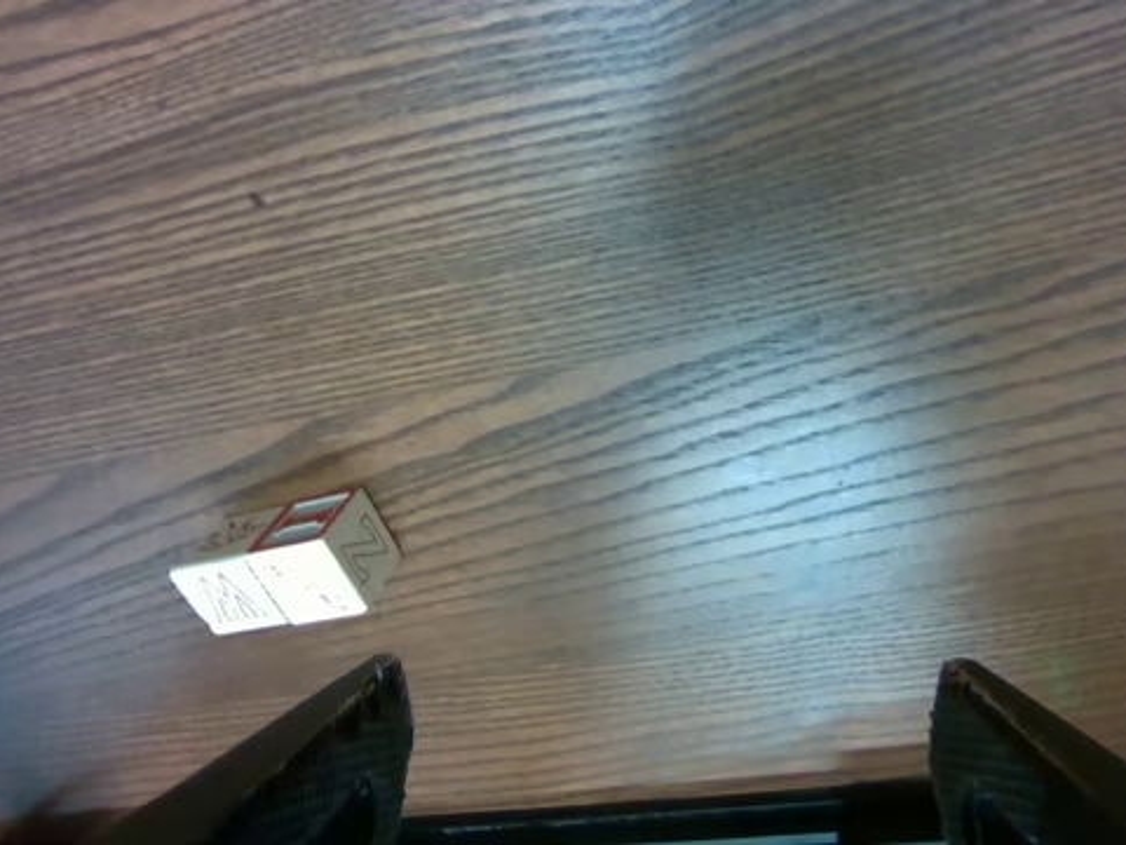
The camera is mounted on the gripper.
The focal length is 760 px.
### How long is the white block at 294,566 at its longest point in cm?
6.8 cm

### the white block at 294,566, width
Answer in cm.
3.9 cm

